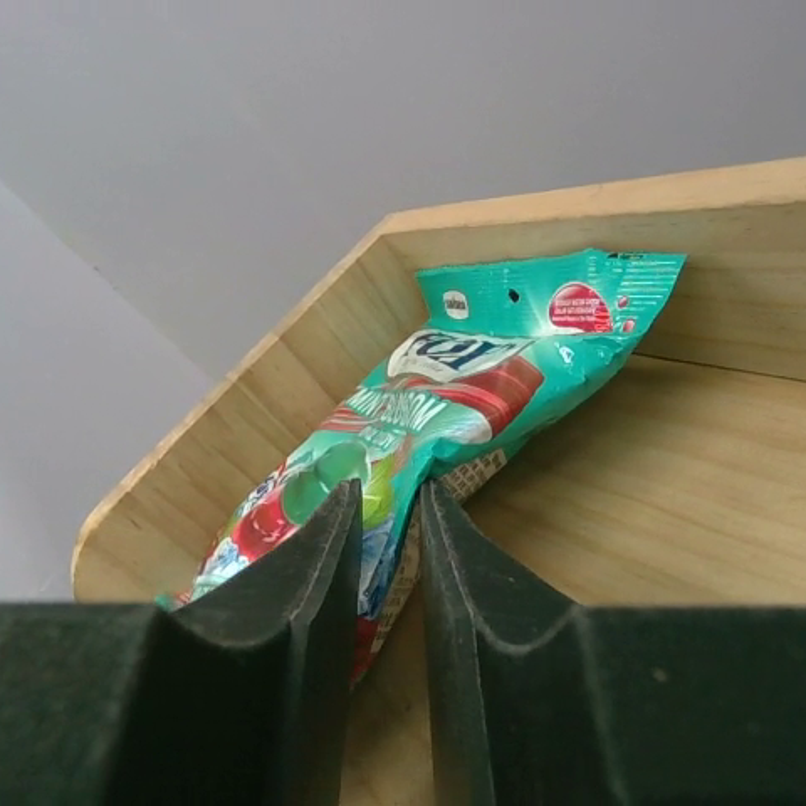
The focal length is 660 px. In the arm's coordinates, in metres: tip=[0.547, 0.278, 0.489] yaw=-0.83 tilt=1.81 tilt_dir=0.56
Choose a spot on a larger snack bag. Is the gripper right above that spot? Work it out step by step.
Larger snack bag: pixel (459, 412)
Where the gripper would land: (396, 502)
Error right in the picture ≈ 0.019 m
Error up in the picture ≈ 0.021 m
Picture right, in the arm's axes = (cos(yaw), sin(yaw)) = (cos(-0.83), sin(-0.83)) = (0.675, -0.738)
Picture up, in the arm's axes = (-sin(yaw), cos(yaw)) = (0.738, 0.675)
Move = error right × picture right + error up × picture up = 0.019 × (0.675, -0.738) + 0.021 × (0.738, 0.675) = (0.028, 0.000) m
New position = tip + move = (0.547, 0.278) + (0.028, 0.000) = (0.575, 0.278) m
Length of the move = √(0.028² + 0.000²) = 0.028 m
Lined up (within 0.02 m)? 0.028 ≥ 0.02, so no
